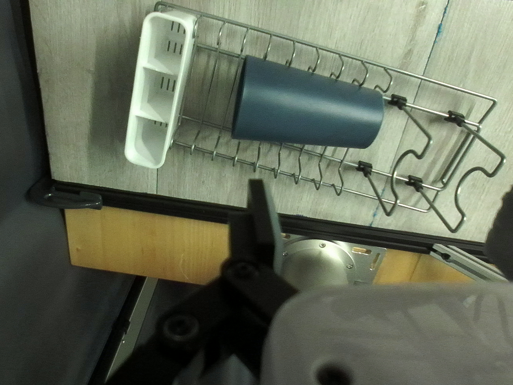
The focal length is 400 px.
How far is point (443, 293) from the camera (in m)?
0.08
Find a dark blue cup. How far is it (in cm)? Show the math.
Position in the image: (302, 108)
Opposite edges: (236, 96), (382, 118)
Apparent size = sqrt((382 - 236)**2 + (118 - 96)**2) = 148 px
Actual size ~ 15.3 cm
Depth = focal length * actual size / apparent size = 400 * 15.3 / 148 = 41.4 cm
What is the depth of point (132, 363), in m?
0.09
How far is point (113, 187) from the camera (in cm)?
57.1
